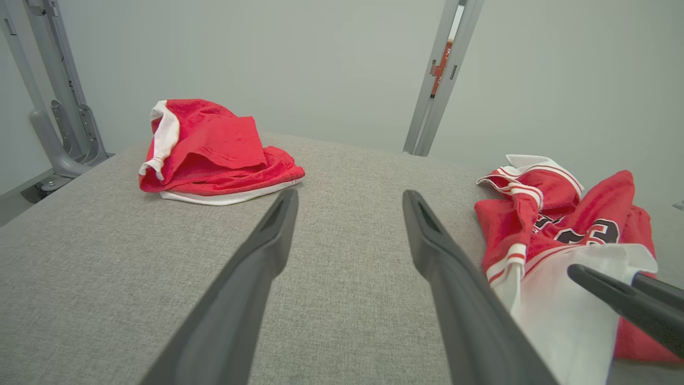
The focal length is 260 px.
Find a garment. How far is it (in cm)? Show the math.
Pixel: (212, 164)
Edges: (151, 144), (296, 165)
Apparent size = √((296 - 151)² + (165 - 144)²) = 147 px
True size ≈ 16.7 cm
Depth = focal length × true size / apparent size = 260 × 16.7 / 147 = 29.5 cm
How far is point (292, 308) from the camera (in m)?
0.199
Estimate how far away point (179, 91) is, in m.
0.731
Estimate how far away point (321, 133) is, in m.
0.779
